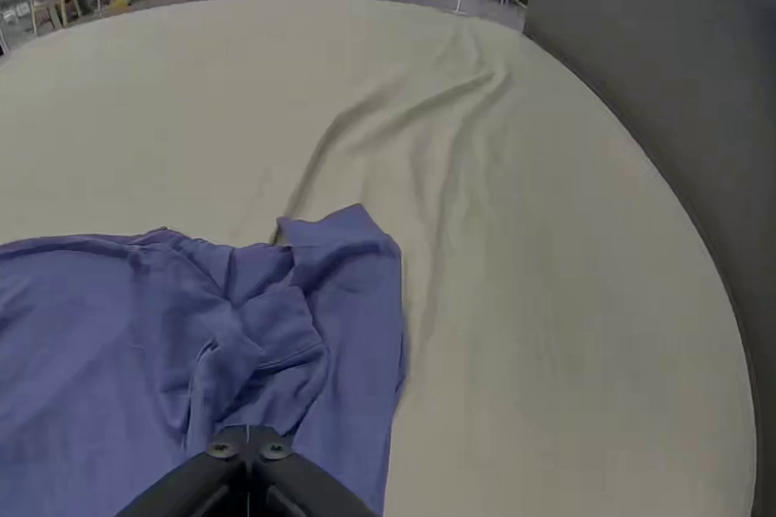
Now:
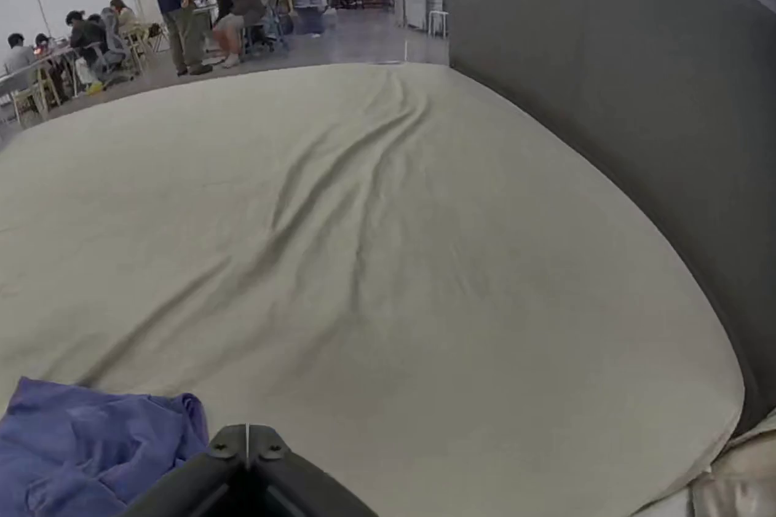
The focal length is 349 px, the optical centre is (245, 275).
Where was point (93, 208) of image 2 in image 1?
[64, 148]
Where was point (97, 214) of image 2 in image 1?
[66, 158]
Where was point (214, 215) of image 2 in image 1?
[216, 181]
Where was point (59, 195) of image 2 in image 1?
[33, 126]
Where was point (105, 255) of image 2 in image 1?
[61, 224]
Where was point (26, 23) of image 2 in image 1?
out of view
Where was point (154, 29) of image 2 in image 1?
out of view
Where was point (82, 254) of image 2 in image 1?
[35, 217]
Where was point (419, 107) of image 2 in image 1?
[494, 74]
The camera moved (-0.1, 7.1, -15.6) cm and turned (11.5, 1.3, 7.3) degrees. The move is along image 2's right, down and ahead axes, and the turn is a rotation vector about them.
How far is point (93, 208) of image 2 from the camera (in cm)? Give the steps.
Match in image 1: (64, 148)
Lens distortion: too large to triangulate
Estimated depth ≈ 62.8 cm
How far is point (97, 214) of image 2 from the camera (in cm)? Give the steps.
Match in image 1: (66, 158)
Lens distortion: too large to triangulate
Estimated depth ≈ 60.5 cm
